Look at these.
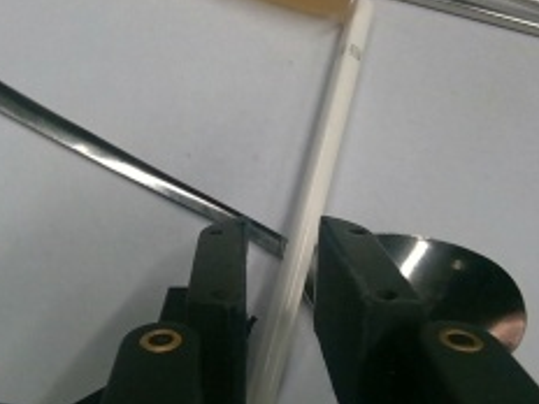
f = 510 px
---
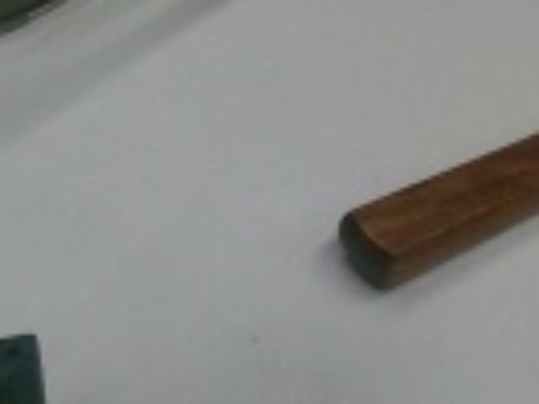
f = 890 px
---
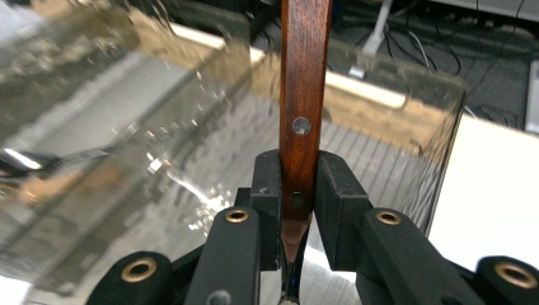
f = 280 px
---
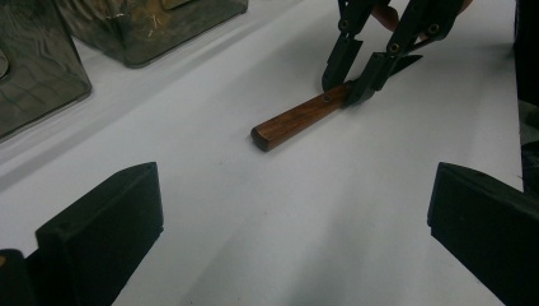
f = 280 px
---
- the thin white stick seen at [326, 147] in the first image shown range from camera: 6.2 inches
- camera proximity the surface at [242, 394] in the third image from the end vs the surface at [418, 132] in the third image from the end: the surface at [242, 394] in the third image from the end
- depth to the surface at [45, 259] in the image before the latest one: 6.5 inches
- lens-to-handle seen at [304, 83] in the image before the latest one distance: 3.2 inches
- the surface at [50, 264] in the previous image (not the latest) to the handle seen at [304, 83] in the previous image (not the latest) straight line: 7.6 inches
